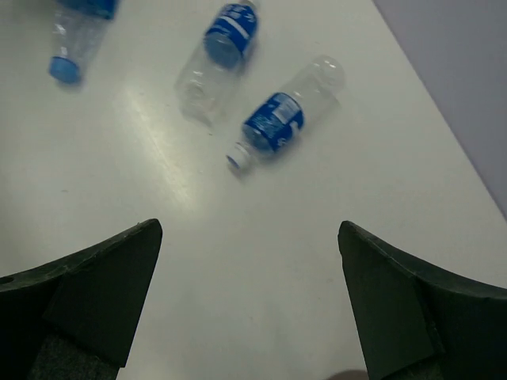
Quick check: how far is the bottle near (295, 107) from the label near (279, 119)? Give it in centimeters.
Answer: 3.0
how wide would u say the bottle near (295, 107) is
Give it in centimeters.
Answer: 6.3
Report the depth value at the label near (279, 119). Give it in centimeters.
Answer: 41.1
